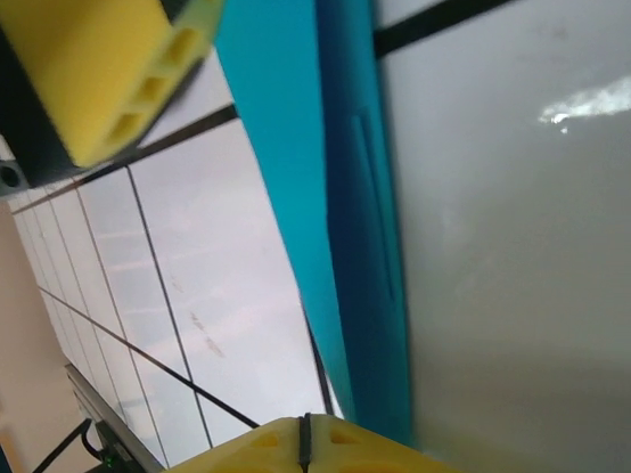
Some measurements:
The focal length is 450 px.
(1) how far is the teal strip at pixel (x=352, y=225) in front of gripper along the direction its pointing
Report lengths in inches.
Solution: approximately 0.4 in
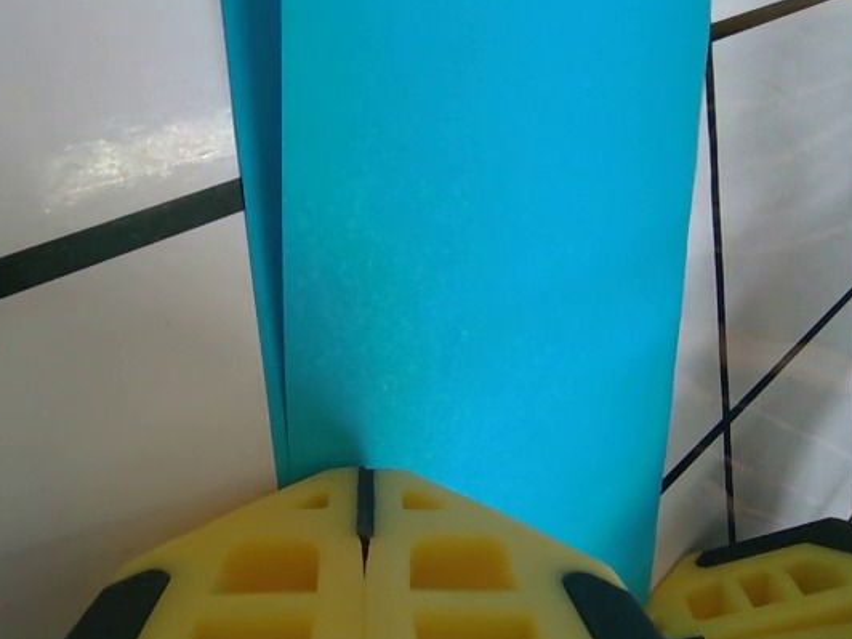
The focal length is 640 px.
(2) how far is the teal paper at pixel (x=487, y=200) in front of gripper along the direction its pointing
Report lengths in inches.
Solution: approximately 1.1 in
